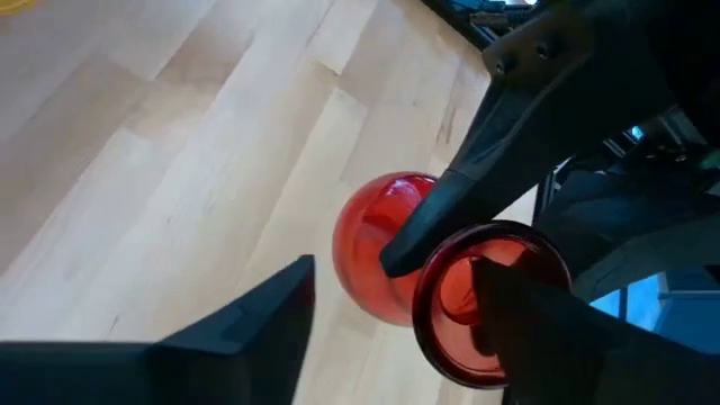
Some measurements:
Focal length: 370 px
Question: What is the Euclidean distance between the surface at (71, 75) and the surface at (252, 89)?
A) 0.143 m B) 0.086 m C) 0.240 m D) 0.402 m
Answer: A

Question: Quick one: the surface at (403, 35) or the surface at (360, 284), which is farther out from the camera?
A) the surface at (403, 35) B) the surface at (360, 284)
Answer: A

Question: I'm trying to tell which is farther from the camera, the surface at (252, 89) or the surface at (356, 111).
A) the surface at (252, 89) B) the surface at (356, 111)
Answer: B

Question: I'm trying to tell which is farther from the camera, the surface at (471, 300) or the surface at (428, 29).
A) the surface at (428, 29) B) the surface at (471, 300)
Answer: A

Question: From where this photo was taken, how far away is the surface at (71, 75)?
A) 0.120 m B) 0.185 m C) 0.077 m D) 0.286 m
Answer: D

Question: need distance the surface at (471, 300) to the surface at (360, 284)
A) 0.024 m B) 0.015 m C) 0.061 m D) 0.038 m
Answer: D

